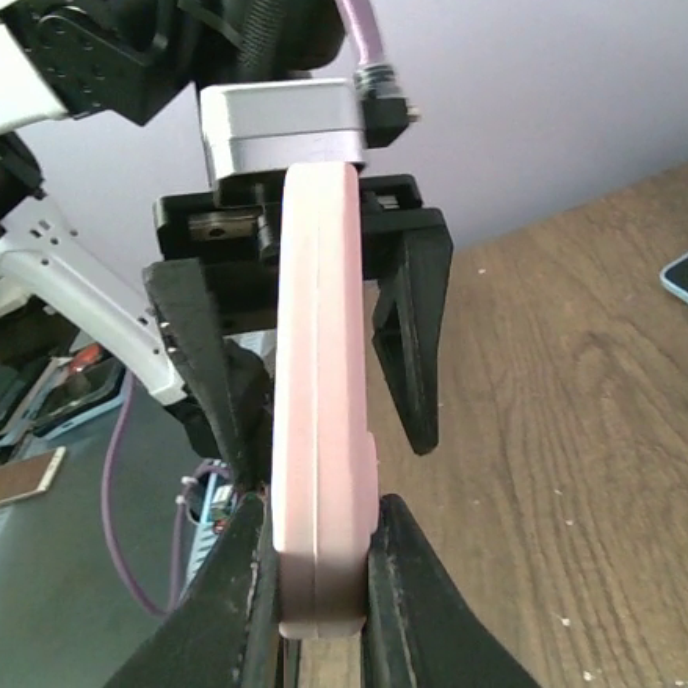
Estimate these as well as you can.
| the pink case - width | 12 mm. |
| the pink case length estimate | 67 mm. |
